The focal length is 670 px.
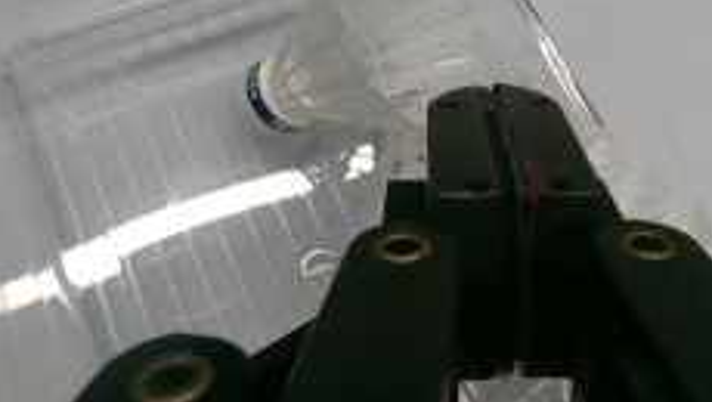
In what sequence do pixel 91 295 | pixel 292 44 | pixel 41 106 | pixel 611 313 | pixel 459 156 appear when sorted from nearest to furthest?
1. pixel 611 313
2. pixel 459 156
3. pixel 292 44
4. pixel 91 295
5. pixel 41 106

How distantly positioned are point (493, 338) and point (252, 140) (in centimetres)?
17.4

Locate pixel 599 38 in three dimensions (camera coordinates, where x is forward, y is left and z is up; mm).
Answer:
(264, -100, 67)

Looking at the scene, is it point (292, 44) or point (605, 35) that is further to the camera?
point (605, 35)

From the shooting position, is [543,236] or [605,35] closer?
[543,236]

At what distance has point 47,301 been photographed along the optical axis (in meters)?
0.23

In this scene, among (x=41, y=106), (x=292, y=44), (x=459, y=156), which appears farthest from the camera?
(x=41, y=106)

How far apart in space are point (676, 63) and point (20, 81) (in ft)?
0.82

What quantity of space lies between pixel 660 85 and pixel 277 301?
171 millimetres

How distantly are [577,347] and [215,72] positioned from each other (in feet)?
0.66

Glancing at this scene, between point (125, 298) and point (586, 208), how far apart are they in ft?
0.60

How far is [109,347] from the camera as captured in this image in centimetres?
22.8

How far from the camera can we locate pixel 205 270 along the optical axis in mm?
235

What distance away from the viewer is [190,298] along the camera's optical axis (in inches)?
9.13

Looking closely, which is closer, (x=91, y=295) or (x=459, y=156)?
(x=459, y=156)

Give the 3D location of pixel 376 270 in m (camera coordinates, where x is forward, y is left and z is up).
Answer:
(0.077, -0.003, -0.008)

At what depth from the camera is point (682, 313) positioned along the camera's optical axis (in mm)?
64

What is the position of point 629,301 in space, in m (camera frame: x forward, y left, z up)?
(0.067, -0.029, -0.011)

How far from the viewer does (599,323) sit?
0.08m

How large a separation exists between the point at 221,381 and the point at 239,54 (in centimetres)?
21.2

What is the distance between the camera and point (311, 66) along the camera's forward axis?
20.4 centimetres

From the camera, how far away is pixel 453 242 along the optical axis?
8.1 centimetres

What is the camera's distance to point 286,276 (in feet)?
0.77
